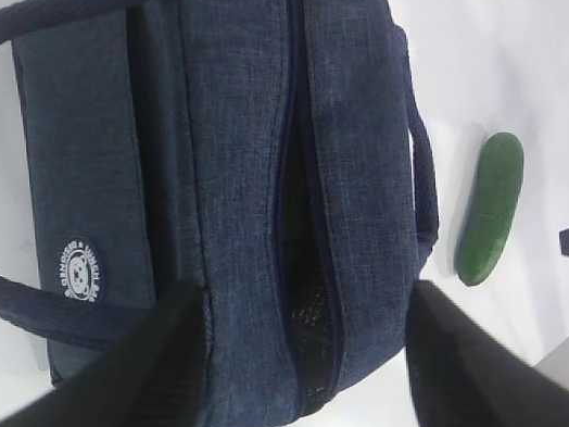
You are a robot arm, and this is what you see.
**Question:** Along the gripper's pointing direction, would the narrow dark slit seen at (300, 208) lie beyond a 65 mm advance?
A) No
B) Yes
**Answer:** B)

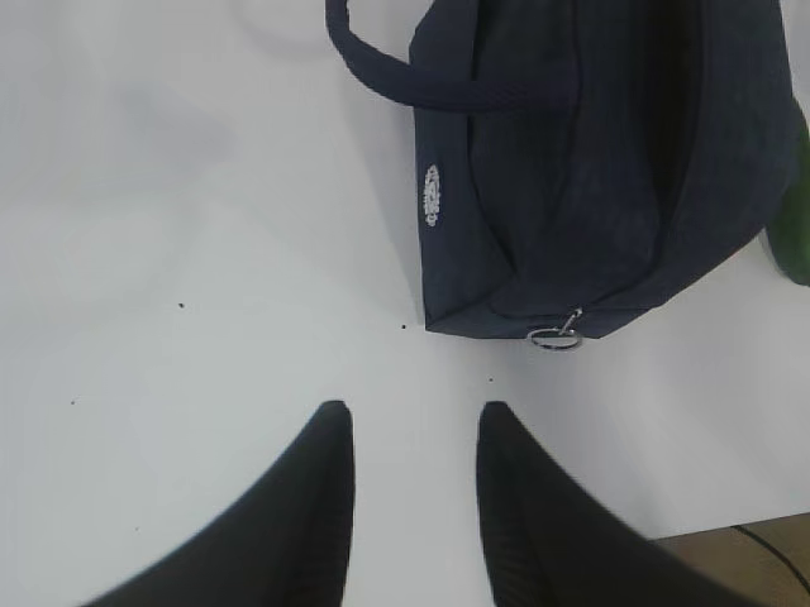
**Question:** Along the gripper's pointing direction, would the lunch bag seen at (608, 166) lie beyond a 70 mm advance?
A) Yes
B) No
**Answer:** A)

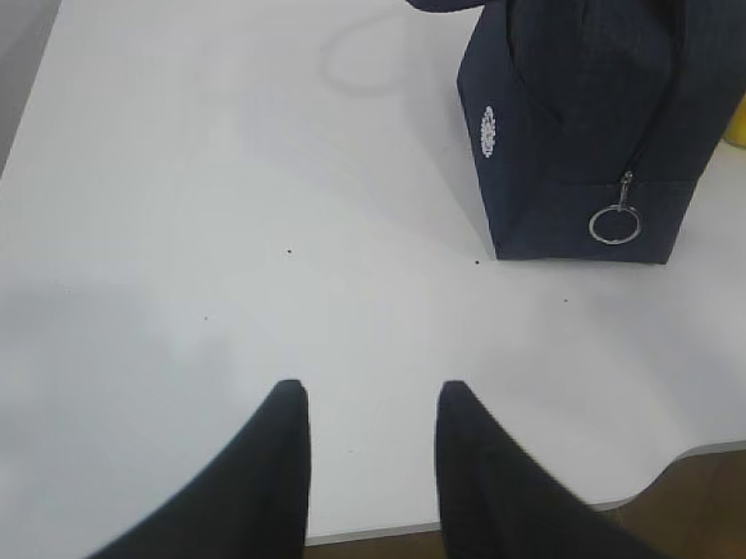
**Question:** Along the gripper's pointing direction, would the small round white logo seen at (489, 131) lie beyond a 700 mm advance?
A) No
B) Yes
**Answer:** A)

